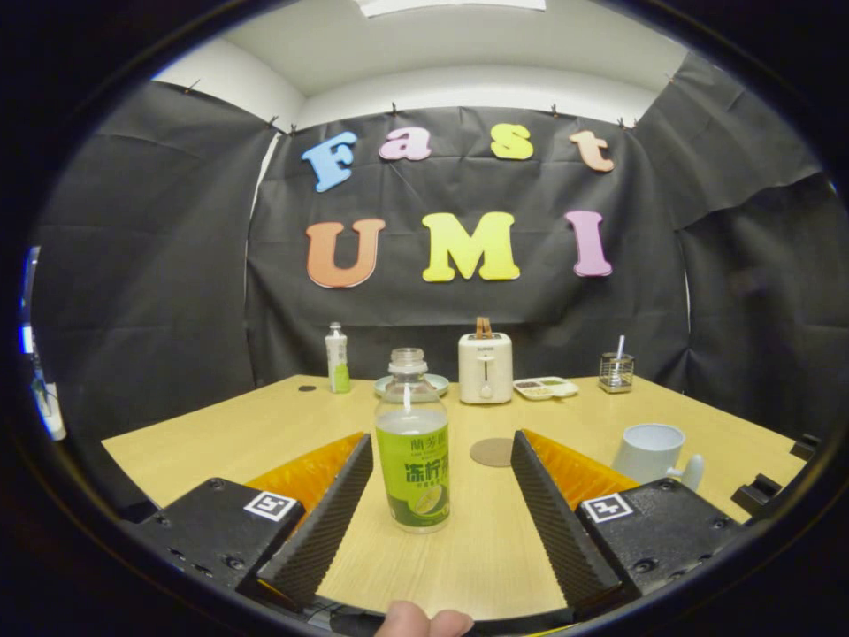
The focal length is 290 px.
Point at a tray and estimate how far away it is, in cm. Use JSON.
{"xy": [546, 387], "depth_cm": 66.0}
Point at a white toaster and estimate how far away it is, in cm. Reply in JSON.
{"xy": [484, 369], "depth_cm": 61.4}
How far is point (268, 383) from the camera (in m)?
0.898
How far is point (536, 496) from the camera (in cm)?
9.4
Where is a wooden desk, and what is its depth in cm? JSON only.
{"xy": [228, 433], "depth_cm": 35.1}
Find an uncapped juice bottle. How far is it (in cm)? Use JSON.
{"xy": [411, 442], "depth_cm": 18.6}
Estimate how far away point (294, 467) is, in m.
0.094
